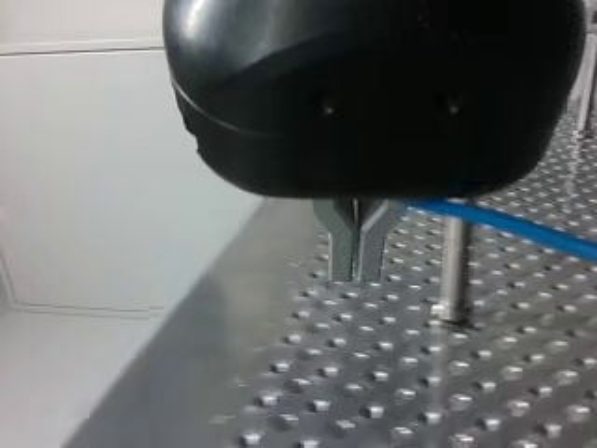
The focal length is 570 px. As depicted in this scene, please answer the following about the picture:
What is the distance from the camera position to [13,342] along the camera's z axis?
146.9 centimetres

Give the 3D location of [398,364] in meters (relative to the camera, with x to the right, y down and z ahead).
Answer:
(0.041, 0.057, 0.228)

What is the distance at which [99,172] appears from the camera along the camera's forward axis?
53.58 inches

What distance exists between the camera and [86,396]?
125.4 centimetres

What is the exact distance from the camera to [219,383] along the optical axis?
22.2 centimetres

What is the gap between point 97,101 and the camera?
4.212 ft

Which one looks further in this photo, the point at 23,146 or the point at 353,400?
the point at 23,146

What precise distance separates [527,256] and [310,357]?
0.145m

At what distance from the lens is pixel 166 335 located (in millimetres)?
255

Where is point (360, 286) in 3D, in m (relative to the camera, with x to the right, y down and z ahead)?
(0.032, 0.032, 0.286)

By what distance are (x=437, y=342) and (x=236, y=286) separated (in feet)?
0.355

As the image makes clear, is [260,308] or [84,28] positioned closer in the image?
[260,308]

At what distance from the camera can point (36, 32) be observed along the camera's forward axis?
1529 millimetres

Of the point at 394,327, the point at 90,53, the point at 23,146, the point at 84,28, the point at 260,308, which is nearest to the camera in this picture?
the point at 394,327

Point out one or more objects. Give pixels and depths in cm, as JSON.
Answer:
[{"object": "upright post", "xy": [454, 275], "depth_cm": 24.5}]

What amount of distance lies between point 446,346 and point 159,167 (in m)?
1.164

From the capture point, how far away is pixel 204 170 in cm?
130.2

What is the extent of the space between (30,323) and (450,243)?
1.542m
